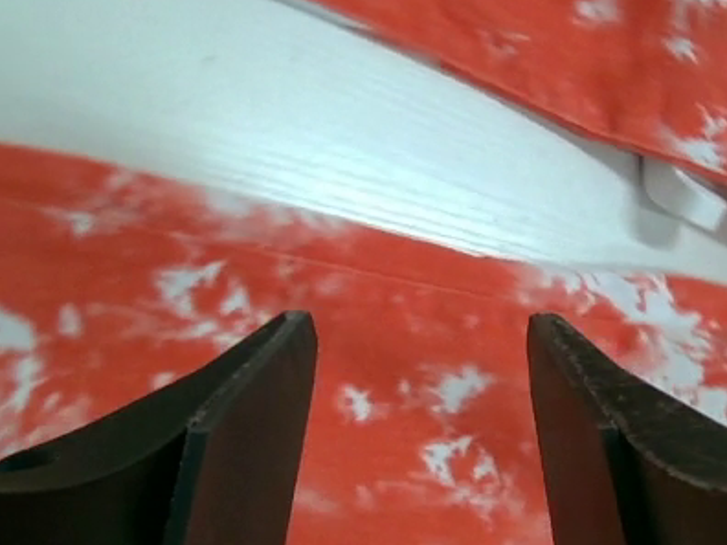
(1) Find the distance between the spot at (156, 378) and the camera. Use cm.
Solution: Along the camera's viewing axis, the spot at (156, 378) is 23.0 centimeters out.
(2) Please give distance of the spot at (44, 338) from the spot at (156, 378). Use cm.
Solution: The segment joining the spot at (44, 338) and the spot at (156, 378) has a length of 3.4 centimeters.
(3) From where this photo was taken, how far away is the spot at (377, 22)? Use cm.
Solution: The camera is separated from the spot at (377, 22) by 28.4 centimeters.
